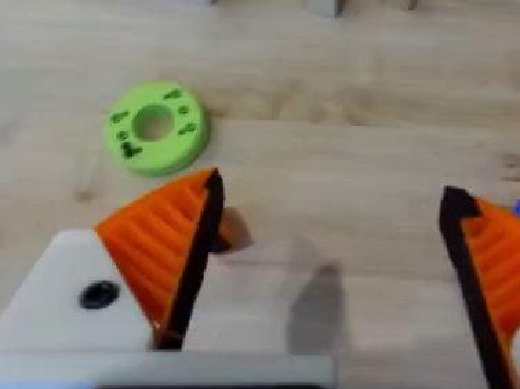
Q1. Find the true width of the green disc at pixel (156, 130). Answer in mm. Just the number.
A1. 85

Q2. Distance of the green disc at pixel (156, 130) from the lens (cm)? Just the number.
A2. 46.4

